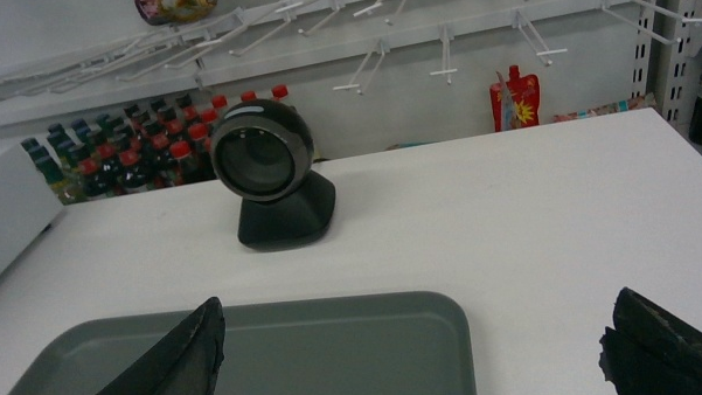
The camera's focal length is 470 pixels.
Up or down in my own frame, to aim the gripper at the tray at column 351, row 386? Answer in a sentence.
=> Shift down.
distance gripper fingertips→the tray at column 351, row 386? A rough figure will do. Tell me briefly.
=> Around 9 in to the tray at column 351, row 386.
